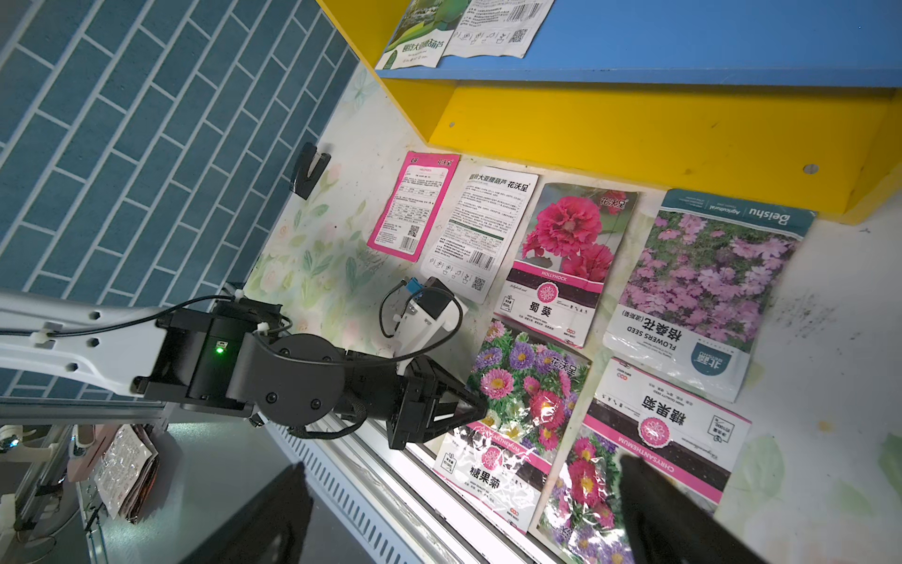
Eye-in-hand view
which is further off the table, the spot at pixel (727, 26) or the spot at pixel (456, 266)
spot at pixel (727, 26)

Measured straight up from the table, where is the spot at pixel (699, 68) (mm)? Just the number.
140

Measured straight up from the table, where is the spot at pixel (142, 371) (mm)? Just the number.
256

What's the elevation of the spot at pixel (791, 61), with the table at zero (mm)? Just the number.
139

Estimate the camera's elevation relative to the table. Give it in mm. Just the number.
356

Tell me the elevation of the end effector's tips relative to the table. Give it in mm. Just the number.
261

